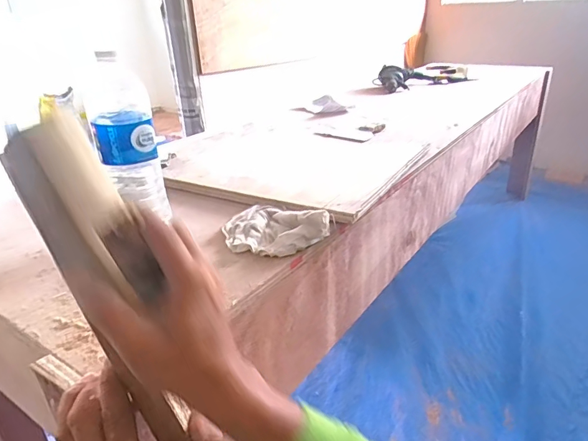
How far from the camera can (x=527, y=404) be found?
110.8 centimetres

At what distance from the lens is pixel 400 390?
1.187m

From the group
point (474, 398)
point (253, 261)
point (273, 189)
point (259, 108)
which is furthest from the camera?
point (259, 108)

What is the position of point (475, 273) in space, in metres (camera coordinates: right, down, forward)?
(0.769, 0.226, 1.761)

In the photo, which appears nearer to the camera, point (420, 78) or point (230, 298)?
point (230, 298)

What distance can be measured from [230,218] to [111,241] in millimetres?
352

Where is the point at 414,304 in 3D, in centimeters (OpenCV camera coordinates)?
(44.6, 31.0, 155.2)

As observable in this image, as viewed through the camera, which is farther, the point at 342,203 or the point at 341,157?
the point at 341,157

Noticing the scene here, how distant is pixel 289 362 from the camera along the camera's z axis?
23.92 inches

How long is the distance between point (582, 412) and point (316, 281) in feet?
3.094

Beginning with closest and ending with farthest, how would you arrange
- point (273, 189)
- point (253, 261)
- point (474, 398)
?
point (253, 261) → point (273, 189) → point (474, 398)

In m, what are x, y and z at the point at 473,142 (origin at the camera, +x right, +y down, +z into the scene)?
(0.514, -0.224, 1.194)

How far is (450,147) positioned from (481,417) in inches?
28.41

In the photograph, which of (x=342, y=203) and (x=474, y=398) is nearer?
(x=342, y=203)

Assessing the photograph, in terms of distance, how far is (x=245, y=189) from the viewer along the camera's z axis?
74.1 centimetres

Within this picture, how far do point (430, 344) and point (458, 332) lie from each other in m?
0.121

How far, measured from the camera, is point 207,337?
0.301m

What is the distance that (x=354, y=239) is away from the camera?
691 mm

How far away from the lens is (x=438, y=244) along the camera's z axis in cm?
188.6

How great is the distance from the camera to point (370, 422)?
1.118 meters

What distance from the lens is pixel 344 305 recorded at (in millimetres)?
718

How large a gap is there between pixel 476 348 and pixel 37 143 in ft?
4.488

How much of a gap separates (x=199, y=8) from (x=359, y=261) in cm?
115.3
